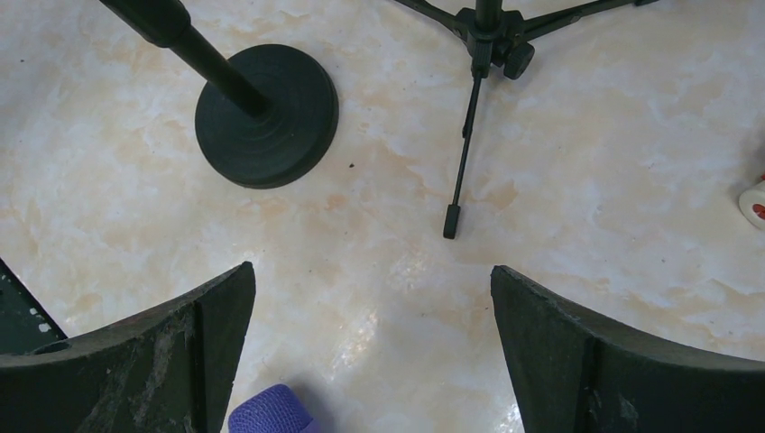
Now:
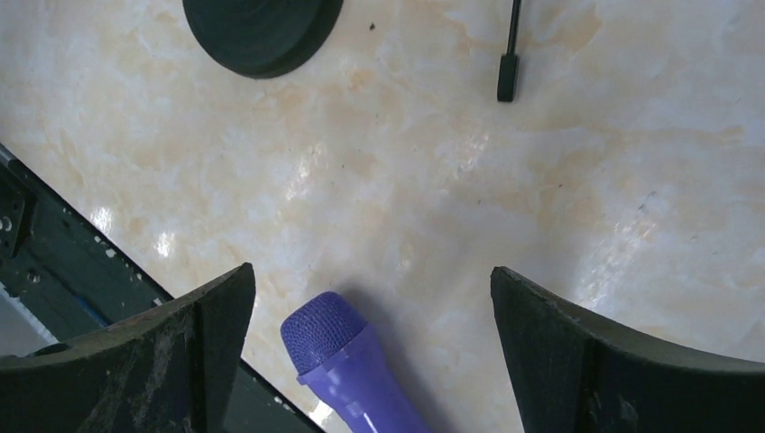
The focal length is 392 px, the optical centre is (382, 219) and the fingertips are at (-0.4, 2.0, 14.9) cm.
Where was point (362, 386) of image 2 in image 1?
out of view
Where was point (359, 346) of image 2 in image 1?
out of view
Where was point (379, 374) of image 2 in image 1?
out of view
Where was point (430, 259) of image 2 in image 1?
[377, 362]
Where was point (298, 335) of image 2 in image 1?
[247, 424]
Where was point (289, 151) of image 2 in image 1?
[263, 251]
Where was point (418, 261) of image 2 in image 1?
[366, 363]
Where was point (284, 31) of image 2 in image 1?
[280, 156]
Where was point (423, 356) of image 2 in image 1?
out of view
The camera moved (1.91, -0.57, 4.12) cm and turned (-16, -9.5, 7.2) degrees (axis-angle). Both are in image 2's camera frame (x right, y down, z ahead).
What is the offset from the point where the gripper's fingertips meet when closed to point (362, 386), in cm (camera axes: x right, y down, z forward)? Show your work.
In image 1: out of view, so can't triangulate
Depth by eye ≈ 20.0 cm
Right of the camera = (x - centre x) · depth / focal length = (362 - 382) · 20.0 / 392 = -1.0 cm
Down from the camera = (y - centre y) · depth / focal length = (386 - 219) · 20.0 / 392 = 8.5 cm
Offset = (right, down, depth) - fingertips = (-1.0, 8.5, 20.0) - (-0.4, 2.0, 14.9) = (-0.6, 6.5, 5.1) cm
Would the fingertips close on that exact spot? no
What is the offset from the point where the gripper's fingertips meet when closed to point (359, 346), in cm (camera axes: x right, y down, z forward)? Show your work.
In image 1: out of view, so can't triangulate
Depth by eye ≈ 20.4 cm
Right of the camera = (x - centre x) · depth / focal length = (359 - 382) · 20.4 / 392 = -1.2 cm
Down from the camera = (y - centre y) · depth / focal length = (346 - 219) · 20.4 / 392 = 6.6 cm
Offset = (right, down, depth) - fingertips = (-1.2, 6.6, 20.4) - (-0.4, 2.0, 14.9) = (-0.8, 4.6, 5.5) cm
Would the fingertips close on that exact spot? no
